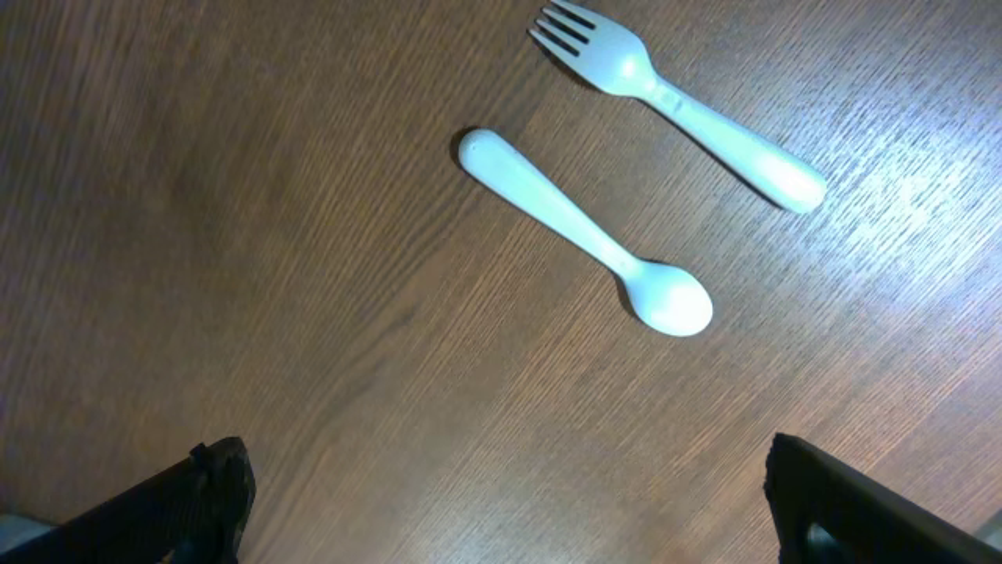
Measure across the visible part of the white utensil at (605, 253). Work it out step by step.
Real size ≈ 15.5 cm
Opposite edges: (458, 147), (705, 325)
Apparent size = √((705 − 458)² + (325 − 147)²) = 304 px
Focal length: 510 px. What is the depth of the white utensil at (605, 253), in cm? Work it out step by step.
Distance = focal length × real size / apparent size = 510 × 15.5 / 304 = 26.0 cm
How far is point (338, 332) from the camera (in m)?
0.277
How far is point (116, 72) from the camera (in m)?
0.232
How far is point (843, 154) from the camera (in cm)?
24.2
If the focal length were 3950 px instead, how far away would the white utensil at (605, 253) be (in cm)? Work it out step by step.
Distance = focal length × real size / apparent size = 3950 × 15.5 / 304 = 201.4 cm
